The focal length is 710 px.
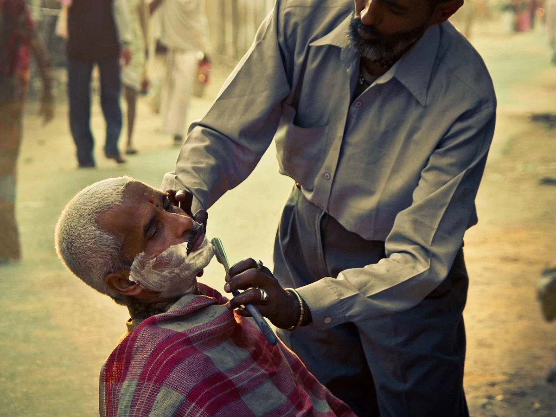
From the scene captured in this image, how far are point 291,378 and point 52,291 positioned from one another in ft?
8.31

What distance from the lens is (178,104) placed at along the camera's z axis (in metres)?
7.71

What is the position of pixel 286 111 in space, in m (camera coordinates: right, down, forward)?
(0.03, -0.31, 2.24)

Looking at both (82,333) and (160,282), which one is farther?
(82,333)

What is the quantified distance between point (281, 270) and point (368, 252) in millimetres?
368

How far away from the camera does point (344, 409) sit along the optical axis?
2060 millimetres

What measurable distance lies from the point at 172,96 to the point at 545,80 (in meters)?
8.31

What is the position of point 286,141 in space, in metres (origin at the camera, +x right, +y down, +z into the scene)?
(0.03, -0.21, 2.24)

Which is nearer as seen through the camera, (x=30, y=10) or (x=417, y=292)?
(x=417, y=292)

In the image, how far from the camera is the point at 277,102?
2.14 meters

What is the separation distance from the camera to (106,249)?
165cm

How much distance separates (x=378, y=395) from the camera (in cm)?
231

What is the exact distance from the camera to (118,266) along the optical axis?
1681 millimetres

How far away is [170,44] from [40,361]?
17.0 ft

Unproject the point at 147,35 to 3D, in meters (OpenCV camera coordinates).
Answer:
(-1.36, -1.80, 7.35)

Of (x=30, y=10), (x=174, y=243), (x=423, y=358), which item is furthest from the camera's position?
(x=30, y=10)

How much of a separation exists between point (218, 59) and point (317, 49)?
322 inches

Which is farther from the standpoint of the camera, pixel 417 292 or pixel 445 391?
pixel 445 391

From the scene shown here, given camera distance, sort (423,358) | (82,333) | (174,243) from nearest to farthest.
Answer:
(174,243) < (423,358) < (82,333)

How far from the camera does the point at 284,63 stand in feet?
7.15

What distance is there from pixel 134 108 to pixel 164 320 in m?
5.55

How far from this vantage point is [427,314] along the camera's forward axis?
225 cm

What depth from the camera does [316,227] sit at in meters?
2.29
